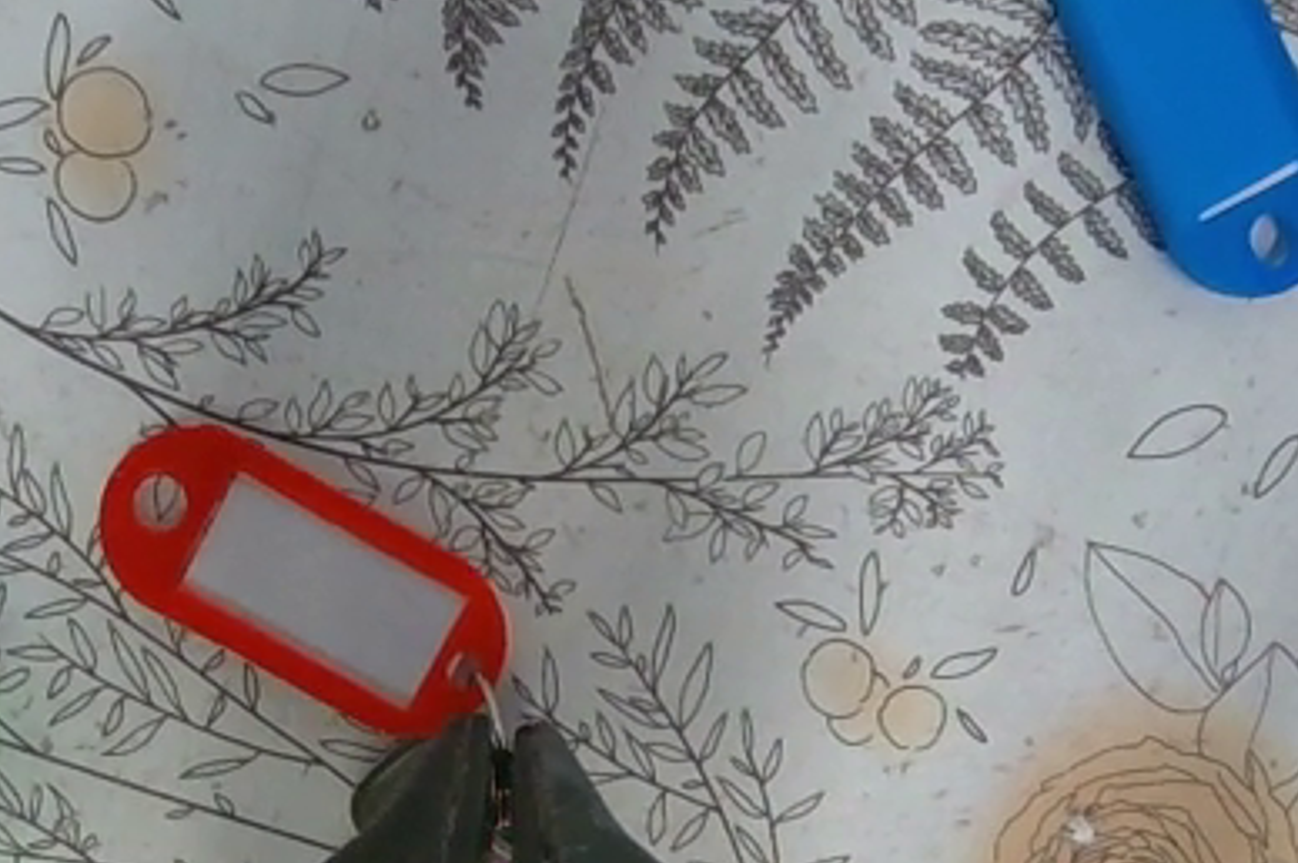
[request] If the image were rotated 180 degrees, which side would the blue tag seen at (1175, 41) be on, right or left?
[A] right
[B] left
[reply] [B] left
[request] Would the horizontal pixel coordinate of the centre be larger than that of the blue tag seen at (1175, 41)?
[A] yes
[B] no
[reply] [B] no
